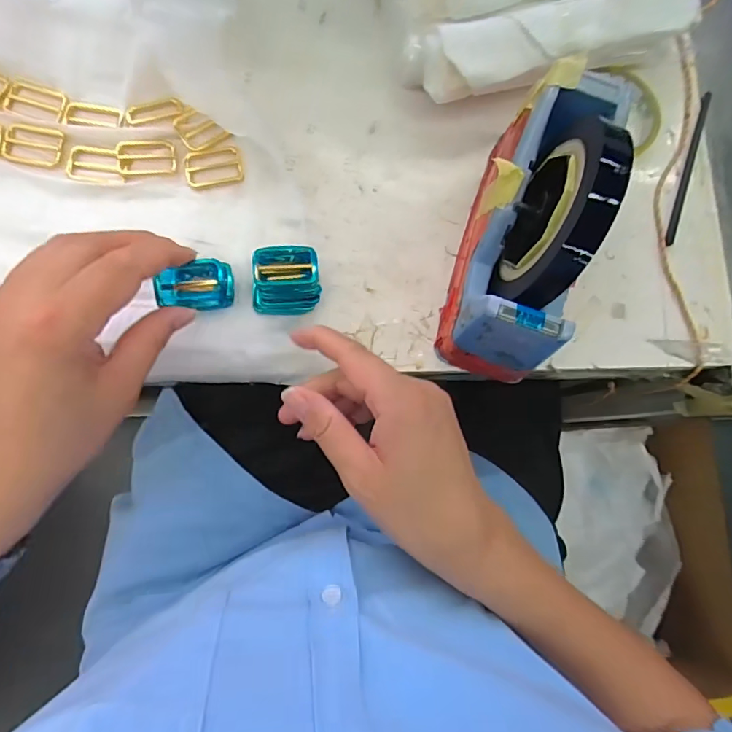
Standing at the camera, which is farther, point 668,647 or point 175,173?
point 668,647

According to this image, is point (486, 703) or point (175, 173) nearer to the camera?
point (486, 703)

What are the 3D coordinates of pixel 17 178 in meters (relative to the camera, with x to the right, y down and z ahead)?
(-0.263, -0.142, 0.365)

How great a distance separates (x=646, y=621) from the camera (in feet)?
2.75

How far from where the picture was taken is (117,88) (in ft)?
1.24

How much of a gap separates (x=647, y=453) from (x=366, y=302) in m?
0.72

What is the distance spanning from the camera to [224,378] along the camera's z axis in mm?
351

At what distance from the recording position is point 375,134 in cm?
40.5

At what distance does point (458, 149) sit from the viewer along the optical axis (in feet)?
1.34

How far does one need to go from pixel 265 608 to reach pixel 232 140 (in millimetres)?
336

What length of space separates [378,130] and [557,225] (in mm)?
200

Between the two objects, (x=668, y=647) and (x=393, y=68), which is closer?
(x=393, y=68)

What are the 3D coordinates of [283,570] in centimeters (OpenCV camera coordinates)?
(-4.7, 11.6, 27.4)

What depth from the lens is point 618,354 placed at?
15.32 inches

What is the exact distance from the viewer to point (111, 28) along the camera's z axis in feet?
1.22

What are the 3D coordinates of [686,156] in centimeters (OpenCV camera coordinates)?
(27.7, -18.1, 41.8)

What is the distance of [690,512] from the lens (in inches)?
31.83

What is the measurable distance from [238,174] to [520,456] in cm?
39.4

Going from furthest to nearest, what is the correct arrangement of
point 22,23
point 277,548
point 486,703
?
point 22,23 > point 277,548 > point 486,703

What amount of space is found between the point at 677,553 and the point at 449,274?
777mm

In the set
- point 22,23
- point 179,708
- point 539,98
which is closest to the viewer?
point 179,708

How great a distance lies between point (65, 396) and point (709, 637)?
3.272 ft

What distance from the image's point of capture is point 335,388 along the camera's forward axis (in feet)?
1.02
